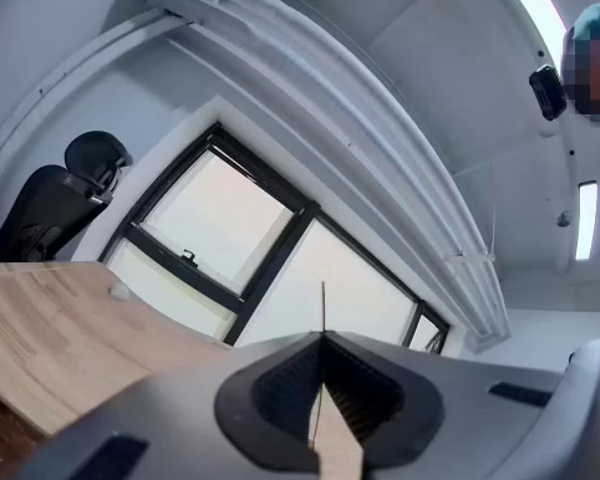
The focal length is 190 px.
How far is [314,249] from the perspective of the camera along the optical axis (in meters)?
1.400

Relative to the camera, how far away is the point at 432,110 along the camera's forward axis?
1.335 m

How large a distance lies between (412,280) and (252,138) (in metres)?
1.725

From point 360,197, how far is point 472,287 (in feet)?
4.944

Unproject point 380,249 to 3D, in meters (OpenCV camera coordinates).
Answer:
(0.627, 0.073, 1.384)

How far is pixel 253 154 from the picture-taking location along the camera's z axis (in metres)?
1.227

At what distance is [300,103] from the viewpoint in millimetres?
941

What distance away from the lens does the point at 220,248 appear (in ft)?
3.764

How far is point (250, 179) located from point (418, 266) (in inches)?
58.39

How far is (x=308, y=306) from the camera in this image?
1327mm

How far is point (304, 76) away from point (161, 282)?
1.346 metres

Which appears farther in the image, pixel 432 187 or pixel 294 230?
pixel 294 230

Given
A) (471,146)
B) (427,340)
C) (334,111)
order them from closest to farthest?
1. (334,111)
2. (471,146)
3. (427,340)

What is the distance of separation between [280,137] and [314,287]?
104.1cm

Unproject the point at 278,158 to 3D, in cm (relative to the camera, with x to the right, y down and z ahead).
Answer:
(-14.3, -51.6, 113.8)

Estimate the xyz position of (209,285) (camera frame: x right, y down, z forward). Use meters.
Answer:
(-0.533, 0.264, 1.046)

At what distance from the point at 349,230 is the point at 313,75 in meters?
1.050

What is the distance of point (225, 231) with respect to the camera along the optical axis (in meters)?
1.167

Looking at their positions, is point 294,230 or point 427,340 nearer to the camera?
point 294,230

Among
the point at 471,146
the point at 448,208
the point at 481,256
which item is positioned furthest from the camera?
the point at 471,146

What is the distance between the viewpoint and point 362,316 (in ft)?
4.934

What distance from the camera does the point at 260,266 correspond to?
119.0 cm

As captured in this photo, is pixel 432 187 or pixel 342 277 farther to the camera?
pixel 342 277
